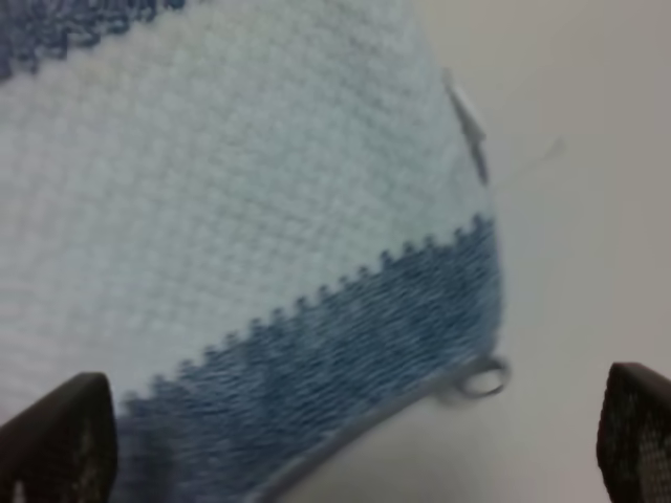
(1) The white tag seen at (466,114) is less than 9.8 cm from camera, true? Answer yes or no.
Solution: No.
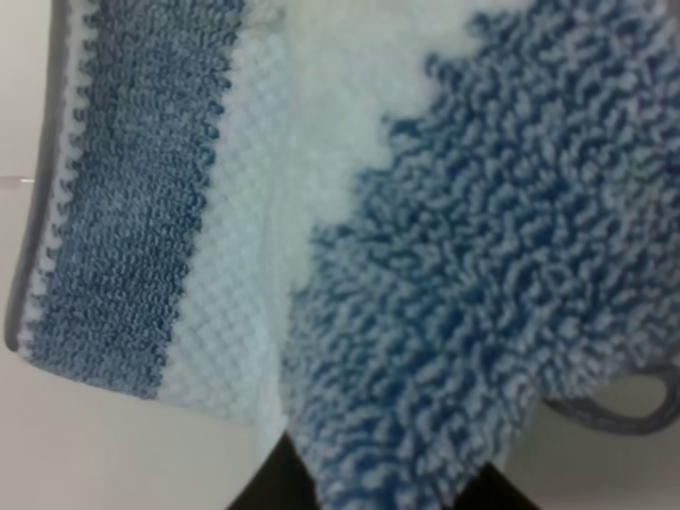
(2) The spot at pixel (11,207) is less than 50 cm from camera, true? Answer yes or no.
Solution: Yes.
